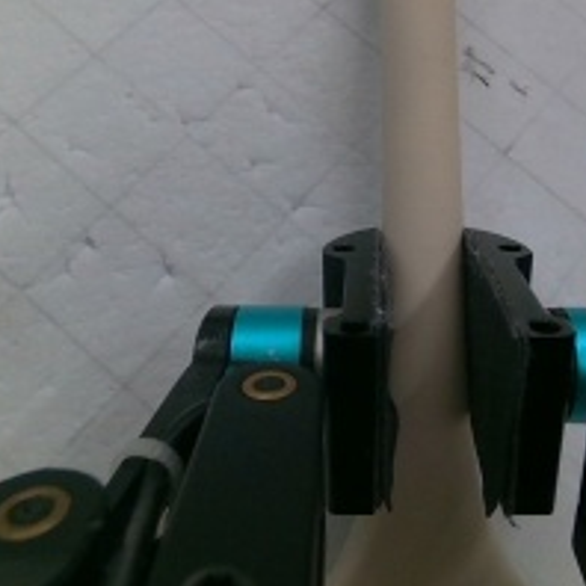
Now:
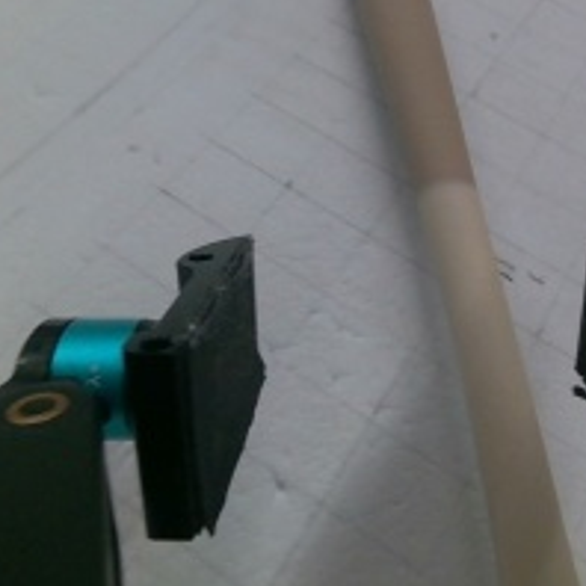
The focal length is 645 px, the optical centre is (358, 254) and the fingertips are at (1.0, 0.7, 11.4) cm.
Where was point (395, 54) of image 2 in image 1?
out of view
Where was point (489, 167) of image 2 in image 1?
out of view
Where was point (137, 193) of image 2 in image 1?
out of view
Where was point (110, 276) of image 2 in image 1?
[9, 13]
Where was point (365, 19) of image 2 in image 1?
out of view
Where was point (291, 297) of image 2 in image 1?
[218, 66]
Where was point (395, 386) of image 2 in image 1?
[322, 182]
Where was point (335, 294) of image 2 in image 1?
[272, 70]
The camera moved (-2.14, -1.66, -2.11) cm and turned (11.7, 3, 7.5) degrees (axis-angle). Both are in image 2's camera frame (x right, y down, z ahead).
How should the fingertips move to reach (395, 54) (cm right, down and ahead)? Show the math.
Match in image 1: out of view, so can't triangulate
Depth ≈ 18.2 cm
Right of the camera = (x − centre x) × depth ÷ focal length = (395 − 358) × 18.2 ÷ 645 = 1.0 cm
Down from the camera = (y − centre y) × depth ÷ focal length = (54 − 254) × 18.2 ÷ 645 = -5.6 cm
Offset = (right, down, depth) − fingertips = (1.0, -5.6, 18.2) − (1.0, 0.7, 11.4) = (0.0, -6.3, 6.8) cm
Is that point where the fingertips would close? no
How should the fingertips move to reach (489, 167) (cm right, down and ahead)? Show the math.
Match in image 1: out of view, so can't triangulate
Depth ≈ 17.8 cm
Right of the camera = (x − centre x) × depth ÷ focal length = (489 − 358) × 17.8 ÷ 645 = 3.6 cm
Down from the camera = (y − centre y) × depth ÷ focal length = (167 − 254) × 17.8 ÷ 645 = -2.4 cm
Offset = (right, down, depth) − fingertips = (3.6, -2.4, 17.8) − (1.0, 0.7, 11.4) = (2.6, -3.1, 6.4) cm
Is that point where the fingertips would close? no
